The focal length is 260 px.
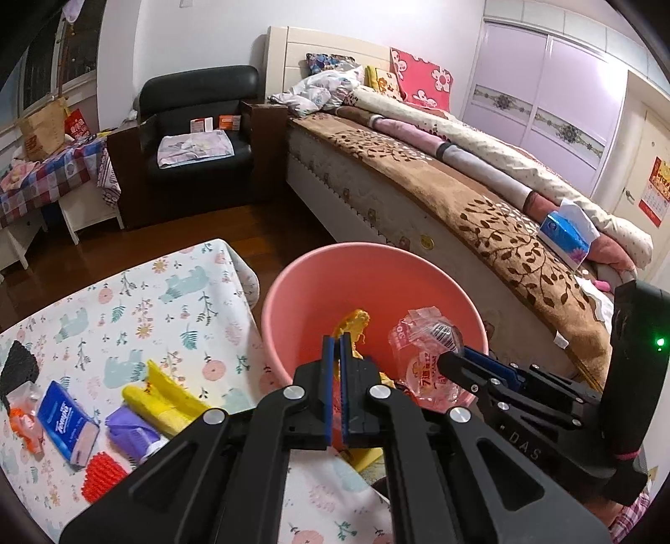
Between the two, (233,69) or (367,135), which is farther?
(233,69)

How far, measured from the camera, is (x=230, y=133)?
1187 mm

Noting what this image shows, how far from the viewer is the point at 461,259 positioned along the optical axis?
514 millimetres

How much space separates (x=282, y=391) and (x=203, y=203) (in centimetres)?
130.8

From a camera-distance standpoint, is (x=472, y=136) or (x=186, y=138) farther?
(x=186, y=138)

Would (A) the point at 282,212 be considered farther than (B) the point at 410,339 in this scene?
Yes

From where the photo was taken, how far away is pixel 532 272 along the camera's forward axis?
1.252 feet

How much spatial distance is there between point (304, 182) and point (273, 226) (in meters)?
0.25

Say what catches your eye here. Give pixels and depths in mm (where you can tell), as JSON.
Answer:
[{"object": "floral tablecloth", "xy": [125, 301], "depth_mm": 228}, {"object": "pink bin", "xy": [288, 301], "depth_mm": 261}, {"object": "black armchair", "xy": [199, 92], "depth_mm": 1097}, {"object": "yellow-brown peel", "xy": [356, 324], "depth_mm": 137}, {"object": "red bristly brush", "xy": [103, 477]}, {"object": "yellow wrapper", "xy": [163, 397], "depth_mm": 166}]

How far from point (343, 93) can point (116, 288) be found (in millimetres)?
1360

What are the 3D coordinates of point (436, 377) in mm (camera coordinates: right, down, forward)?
(74, 75, 169)

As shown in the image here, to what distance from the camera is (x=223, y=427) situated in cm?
6.0

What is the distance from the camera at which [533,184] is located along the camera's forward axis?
0.54m

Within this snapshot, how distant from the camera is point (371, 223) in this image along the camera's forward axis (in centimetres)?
77.7

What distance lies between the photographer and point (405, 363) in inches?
7.08

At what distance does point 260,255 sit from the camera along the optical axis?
1048mm

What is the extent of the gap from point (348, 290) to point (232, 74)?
168.0 centimetres

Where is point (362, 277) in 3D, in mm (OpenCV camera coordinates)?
(35, 2, 330)
